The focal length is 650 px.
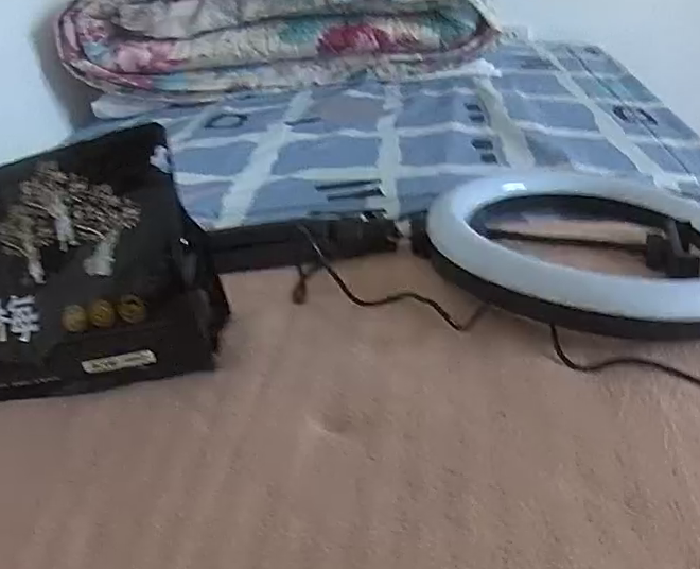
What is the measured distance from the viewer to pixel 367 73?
1.059 meters

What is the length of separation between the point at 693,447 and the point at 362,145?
564 millimetres

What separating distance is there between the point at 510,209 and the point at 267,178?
28.7 centimetres

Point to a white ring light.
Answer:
(595, 263)

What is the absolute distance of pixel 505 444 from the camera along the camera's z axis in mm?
313

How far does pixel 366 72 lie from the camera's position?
3.480ft

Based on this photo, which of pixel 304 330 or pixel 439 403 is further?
pixel 304 330

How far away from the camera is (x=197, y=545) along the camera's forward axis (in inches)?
10.84

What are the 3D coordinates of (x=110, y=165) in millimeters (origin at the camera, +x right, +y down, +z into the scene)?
(-133, -75, 356)

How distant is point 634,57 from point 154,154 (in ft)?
4.558

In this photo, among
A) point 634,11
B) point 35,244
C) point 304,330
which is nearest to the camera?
point 35,244

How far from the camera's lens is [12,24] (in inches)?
37.81

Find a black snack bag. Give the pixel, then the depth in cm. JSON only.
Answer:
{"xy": [44, 277], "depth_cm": 37.6}

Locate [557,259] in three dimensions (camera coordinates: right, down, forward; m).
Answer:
(0.150, -0.024, 0.464)

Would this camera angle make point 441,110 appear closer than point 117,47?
Yes

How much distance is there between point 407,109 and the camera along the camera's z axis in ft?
2.947

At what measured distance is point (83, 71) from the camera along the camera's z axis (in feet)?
3.417

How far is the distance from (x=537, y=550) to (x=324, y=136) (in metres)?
0.661

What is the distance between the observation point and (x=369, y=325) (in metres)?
0.416
